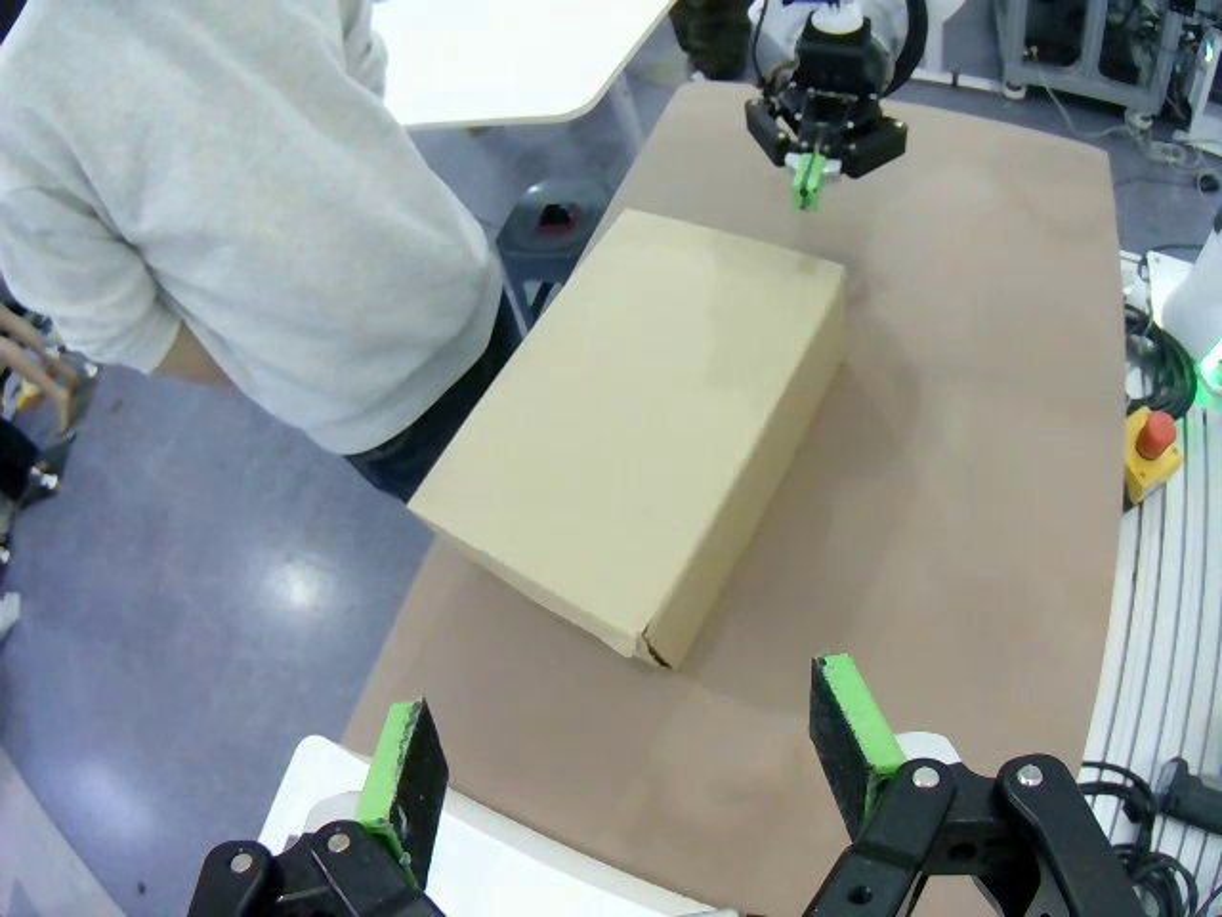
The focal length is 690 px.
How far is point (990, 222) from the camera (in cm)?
65.2
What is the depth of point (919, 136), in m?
0.733
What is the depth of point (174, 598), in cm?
194.9
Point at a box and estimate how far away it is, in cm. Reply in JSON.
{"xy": [608, 478], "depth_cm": 48.7}
